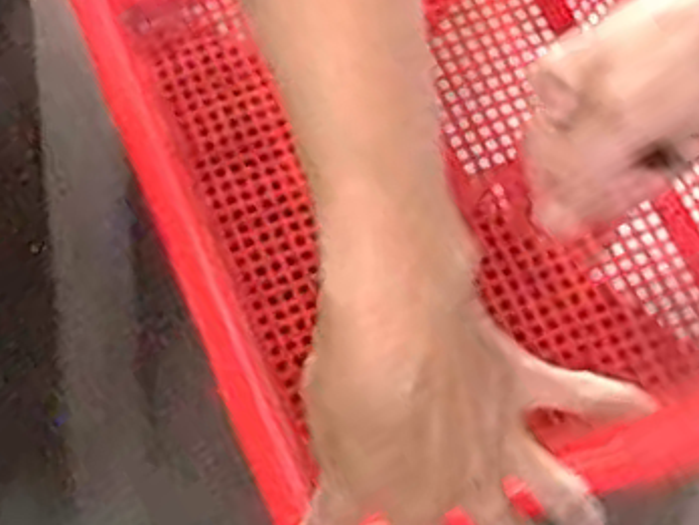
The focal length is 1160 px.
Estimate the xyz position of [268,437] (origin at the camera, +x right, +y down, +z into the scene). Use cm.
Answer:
(-3.3, 6.9, 46.5)

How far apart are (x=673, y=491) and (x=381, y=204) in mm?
319

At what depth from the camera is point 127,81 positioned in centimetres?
52.1

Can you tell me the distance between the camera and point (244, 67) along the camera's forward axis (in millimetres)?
659

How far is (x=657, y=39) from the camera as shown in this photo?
1.334 ft

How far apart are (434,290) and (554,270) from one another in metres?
0.28

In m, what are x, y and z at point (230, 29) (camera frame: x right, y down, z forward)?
(-0.069, -0.136, 0.667)

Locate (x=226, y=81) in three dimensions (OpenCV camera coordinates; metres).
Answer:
(-0.070, -0.104, 0.657)

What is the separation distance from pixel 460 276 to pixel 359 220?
1.72 inches

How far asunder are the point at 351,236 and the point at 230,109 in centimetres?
30.7

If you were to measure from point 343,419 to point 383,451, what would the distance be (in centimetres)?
1.7

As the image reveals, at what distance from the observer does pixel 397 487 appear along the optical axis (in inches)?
15.99

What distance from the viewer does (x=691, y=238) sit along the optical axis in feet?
2.14

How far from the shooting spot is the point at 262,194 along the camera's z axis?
635 millimetres

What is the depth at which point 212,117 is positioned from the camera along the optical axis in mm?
650

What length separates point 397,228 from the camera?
1.207 ft

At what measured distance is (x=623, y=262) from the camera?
656 millimetres

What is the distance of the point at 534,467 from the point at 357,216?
13.0 cm
